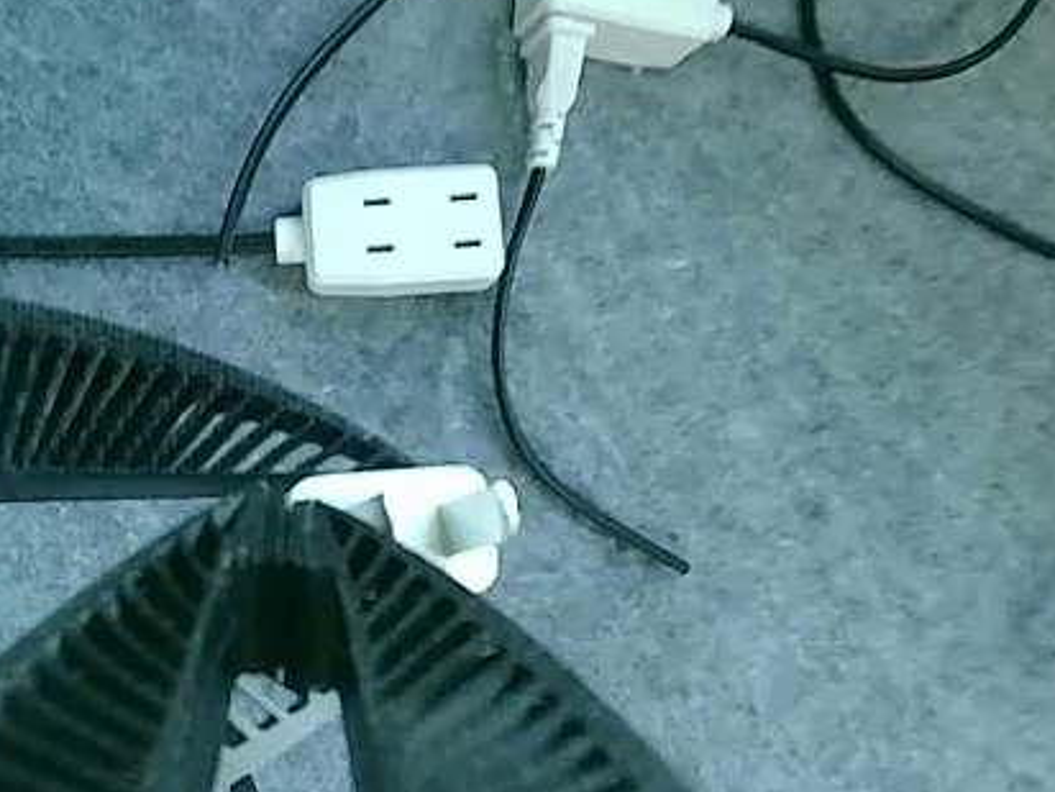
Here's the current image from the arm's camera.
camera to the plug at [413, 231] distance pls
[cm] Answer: 28.1 centimetres from the camera.
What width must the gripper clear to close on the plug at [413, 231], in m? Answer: 0.031 metres wide.
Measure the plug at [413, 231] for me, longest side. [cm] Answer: Roughly 5.5 centimetres.
